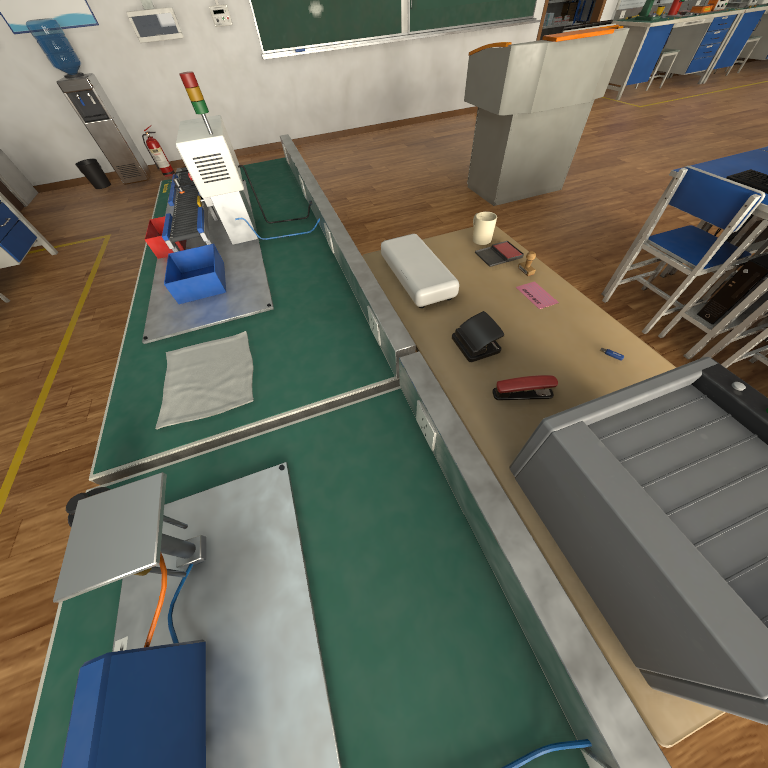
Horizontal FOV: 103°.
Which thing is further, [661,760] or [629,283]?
[629,283]

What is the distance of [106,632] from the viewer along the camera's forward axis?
0.48 metres

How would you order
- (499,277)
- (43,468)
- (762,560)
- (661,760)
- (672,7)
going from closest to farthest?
(661,760)
(762,560)
(499,277)
(43,468)
(672,7)

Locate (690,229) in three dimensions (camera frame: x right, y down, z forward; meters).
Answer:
(1.779, -0.897, 1.761)

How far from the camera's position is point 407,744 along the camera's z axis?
392 millimetres

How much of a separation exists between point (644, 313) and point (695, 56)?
6.52 m

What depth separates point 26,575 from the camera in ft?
4.19

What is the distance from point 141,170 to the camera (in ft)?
12.77

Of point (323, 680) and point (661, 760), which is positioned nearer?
point (661, 760)

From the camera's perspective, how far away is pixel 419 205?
10.227 feet

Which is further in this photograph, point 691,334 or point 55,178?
point 55,178

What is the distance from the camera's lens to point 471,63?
2550mm

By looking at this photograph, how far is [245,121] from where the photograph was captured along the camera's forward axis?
13.673 ft

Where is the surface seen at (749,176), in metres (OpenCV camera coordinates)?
(1.686, -0.957, 1.399)

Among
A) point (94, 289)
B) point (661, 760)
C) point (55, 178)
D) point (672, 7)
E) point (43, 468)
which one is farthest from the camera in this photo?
point (672, 7)

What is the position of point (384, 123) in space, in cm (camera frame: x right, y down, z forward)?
(0.8, -404.6, 471.2)

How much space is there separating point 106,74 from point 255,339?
202.71 inches

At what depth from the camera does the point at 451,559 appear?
512 millimetres

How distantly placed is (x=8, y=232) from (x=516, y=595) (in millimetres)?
4227

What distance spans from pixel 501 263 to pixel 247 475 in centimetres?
108.7

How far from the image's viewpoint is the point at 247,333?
2.896 ft

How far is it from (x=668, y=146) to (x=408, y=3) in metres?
3.68

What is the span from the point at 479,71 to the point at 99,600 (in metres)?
3.76
